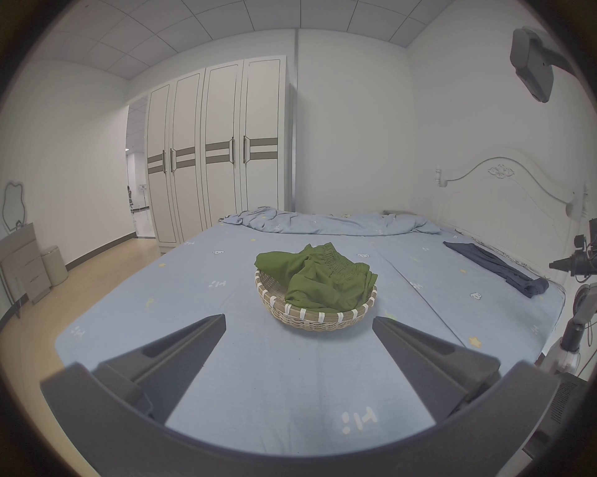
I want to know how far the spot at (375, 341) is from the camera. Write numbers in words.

twenty-seven centimetres

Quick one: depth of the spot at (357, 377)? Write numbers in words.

twenty centimetres

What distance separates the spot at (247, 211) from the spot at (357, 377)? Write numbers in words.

one hundred fifteen centimetres

